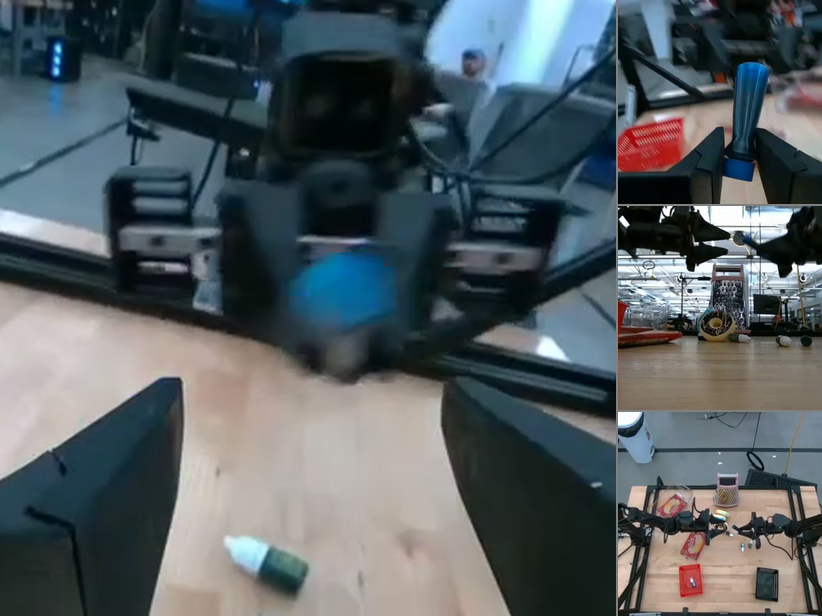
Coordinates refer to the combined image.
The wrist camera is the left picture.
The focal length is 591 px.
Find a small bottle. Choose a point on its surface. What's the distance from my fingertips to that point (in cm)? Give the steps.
Where the fingertips would meet: at (312, 398), depth ≈ 11.0 cm
Small bottle: at (265, 564), depth ≈ 31.8 cm
Ahead = object depth − fingertip depth = 31.8 − 11.0 = 20.8 cm
Right of the fingertips ≈ -0.5 cm
Down from the fingertips ≈ 12.7 cm
Total distance = √(ahead² + right² + down²) = √(20.8² + (-0.5)² + 12.7²) = 24.4 cm
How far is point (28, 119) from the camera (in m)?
4.64
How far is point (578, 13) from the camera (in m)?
4.25
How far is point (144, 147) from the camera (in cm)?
113.0
